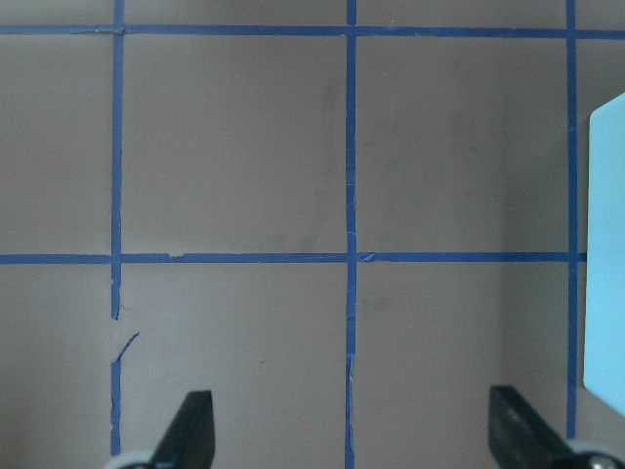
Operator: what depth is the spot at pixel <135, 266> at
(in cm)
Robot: about 47.2 centimeters
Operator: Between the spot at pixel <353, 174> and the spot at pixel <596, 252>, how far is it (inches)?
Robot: about 10.5 inches
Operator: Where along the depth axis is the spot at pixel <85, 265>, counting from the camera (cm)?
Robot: about 47.1 centimeters
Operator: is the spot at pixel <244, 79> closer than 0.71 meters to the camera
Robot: yes
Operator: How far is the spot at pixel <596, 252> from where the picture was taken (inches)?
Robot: about 18.6 inches
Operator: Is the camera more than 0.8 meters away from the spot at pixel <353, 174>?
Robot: no
